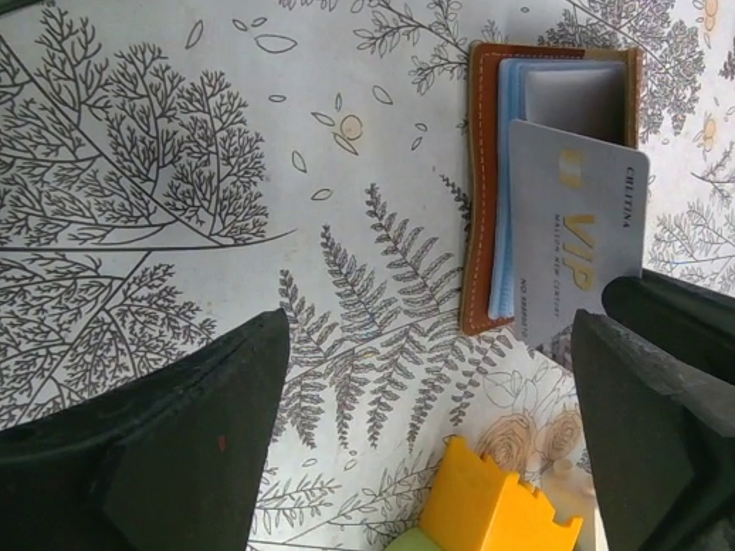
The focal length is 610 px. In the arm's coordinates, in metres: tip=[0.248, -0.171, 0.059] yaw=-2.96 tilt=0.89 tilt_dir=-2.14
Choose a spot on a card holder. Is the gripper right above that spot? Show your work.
Card holder: pixel (485, 58)
Where the gripper would land: (328, 278)
Error right in the picture ≈ 0.059 m
Error up in the picture ≈ 0.065 m
Picture right, in the arm's axes = (cos(yaw), sin(yaw)) = (cos(-2.96), sin(-2.96)) = (-0.984, -0.181)
Picture up, in the arm's axes = (-sin(yaw), cos(yaw)) = (0.181, -0.984)
Move = error right * picture right + error up * picture up = 0.059 * (-0.984, -0.181) + 0.065 * (0.181, -0.984) = (-0.046, -0.075) m
Goal = tip + move = (0.248, -0.171) + (-0.046, -0.075) = (0.202, -0.246) m
Length of the move = sqrt((-0.046)^2 + (-0.075)^2) = 0.088 m
Lined up (within 0.02 m)? 0.088 >= 0.02, so no
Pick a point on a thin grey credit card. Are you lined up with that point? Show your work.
Thin grey credit card: pixel (578, 176)
Where the gripper would land: (328, 278)
Error right in the picture ≈ 0.059 m
Error up in the picture ≈ 0.031 m
Picture right, in the arm's axes = (cos(yaw), sin(yaw)) = (cos(-2.96), sin(-2.96)) = (-0.984, -0.181)
Picture up, in the arm's axes = (-sin(yaw), cos(yaw)) = (0.181, -0.984)
Move = error right * picture right + error up * picture up = 0.059 * (-0.984, -0.181) + 0.031 * (0.181, -0.984) = (-0.052, -0.041) m
Goal = tip + move = (0.248, -0.171) + (-0.052, -0.041) = (0.196, -0.212) m
Length of the move = sqrt((-0.052)^2 + (-0.041)^2) = 0.066 m
Lined up (within 0.02 m)? 0.066 >= 0.02, so no
